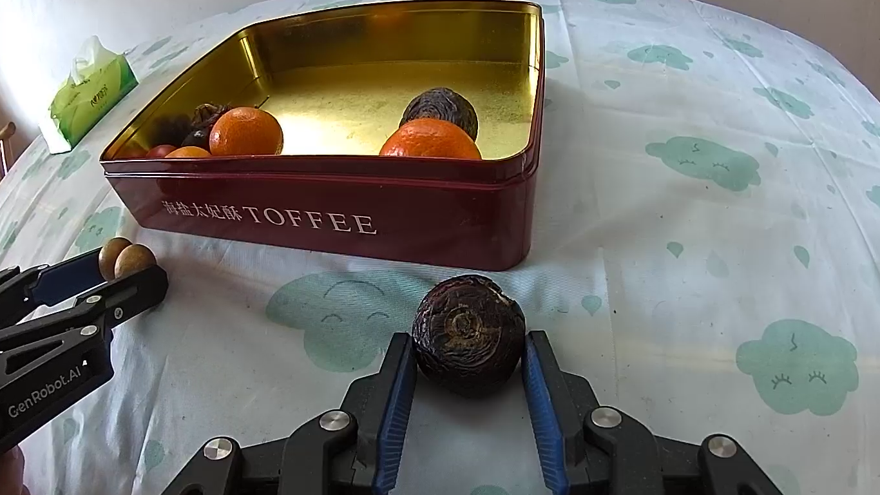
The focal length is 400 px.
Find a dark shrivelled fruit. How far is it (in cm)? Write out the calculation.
Location: (468, 330)
Edge pixels: (439, 383), (497, 286)
Span in the image = √((497 - 439)² + (383 - 286)²) = 113 px
Actual span ≈ 3.4 cm
Depth = focal length × actual span / span in the image = 400 × 3.4 / 113 = 12.0 cm
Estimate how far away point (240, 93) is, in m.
0.267
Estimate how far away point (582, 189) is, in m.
0.177
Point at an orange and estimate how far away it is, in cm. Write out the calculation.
Location: (425, 136)
Edge pixels: (391, 135), (471, 139)
Span in the image = √((471 - 391)² + (139 - 135)²) = 80 px
Actual span ≈ 3.1 cm
Depth = focal length × actual span / span in the image = 400 × 3.1 / 80 = 15.5 cm
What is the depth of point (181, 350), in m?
0.131
